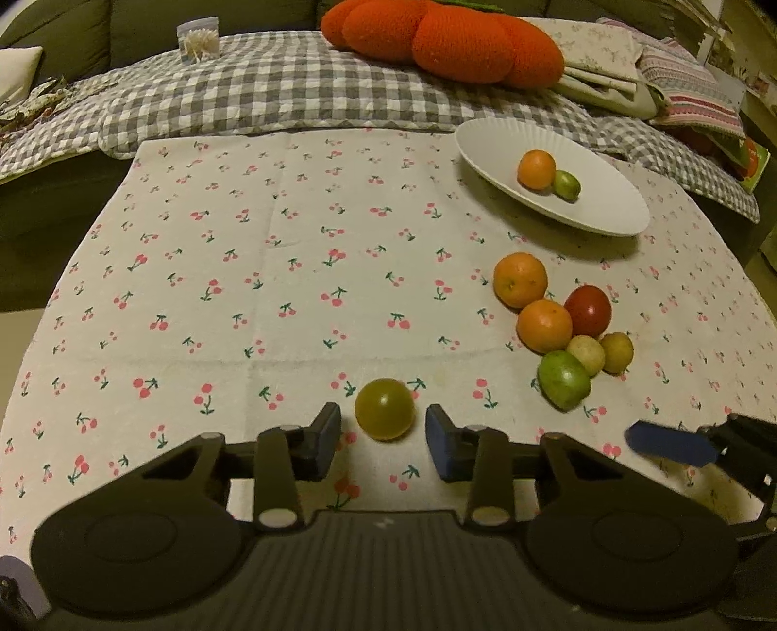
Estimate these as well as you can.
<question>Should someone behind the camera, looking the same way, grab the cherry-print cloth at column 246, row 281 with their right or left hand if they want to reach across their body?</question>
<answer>Right</answer>
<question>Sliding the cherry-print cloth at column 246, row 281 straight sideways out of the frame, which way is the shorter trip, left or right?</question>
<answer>Left</answer>
